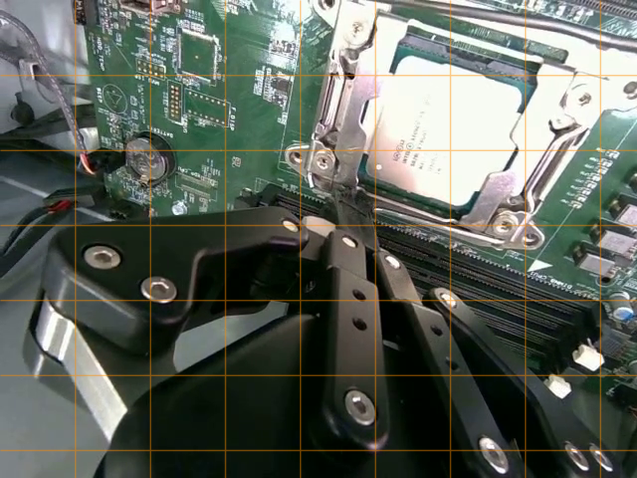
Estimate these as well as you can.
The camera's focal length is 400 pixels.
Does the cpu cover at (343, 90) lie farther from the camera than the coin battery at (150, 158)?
Nope
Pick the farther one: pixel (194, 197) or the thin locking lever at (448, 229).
pixel (194, 197)
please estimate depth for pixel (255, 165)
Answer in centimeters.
16.5
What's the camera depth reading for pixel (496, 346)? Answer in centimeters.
10.3
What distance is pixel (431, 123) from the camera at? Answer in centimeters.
12.6
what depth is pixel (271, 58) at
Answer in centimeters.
13.9
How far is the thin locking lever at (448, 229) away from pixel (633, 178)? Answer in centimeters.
5.9
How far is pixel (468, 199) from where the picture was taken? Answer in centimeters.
13.7
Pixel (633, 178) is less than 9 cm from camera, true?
Nope
